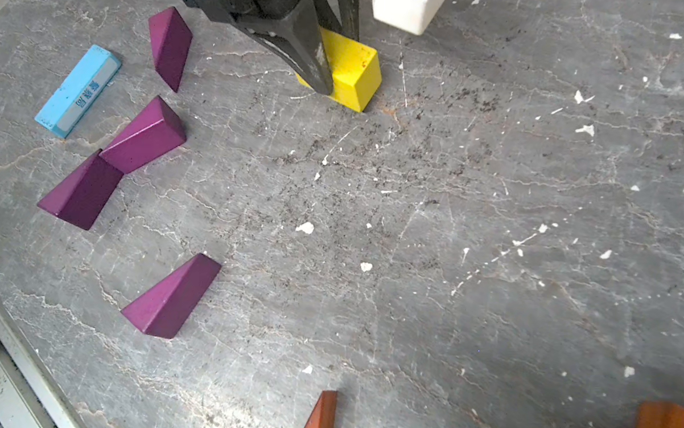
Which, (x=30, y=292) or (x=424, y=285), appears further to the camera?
(x=30, y=292)

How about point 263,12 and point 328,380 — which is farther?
point 328,380

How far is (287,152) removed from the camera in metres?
0.30

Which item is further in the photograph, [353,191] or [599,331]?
[353,191]

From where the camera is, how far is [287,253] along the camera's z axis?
0.882ft

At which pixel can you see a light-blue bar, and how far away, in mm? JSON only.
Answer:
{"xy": [79, 90], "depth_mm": 361}

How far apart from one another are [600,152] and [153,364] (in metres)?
0.33

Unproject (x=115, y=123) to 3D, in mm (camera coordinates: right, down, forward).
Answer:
(-203, -74, 356)

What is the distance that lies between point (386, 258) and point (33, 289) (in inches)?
11.07

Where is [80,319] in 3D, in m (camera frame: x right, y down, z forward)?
(-0.195, 0.074, 0.286)

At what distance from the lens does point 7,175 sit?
1.188 feet

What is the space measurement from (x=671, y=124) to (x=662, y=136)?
0.01m

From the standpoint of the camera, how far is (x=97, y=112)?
366mm

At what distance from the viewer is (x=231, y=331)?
0.26m

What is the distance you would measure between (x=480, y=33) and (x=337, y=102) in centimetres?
12.1

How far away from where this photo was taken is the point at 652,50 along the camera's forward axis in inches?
10.48

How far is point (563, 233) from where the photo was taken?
0.762 ft

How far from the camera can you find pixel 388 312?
0.781 feet
